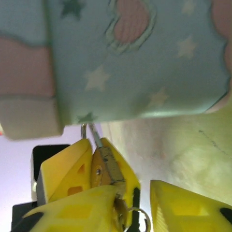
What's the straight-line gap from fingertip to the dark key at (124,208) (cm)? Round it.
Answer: Close to 1 cm.
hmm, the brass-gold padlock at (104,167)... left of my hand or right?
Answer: That's left.
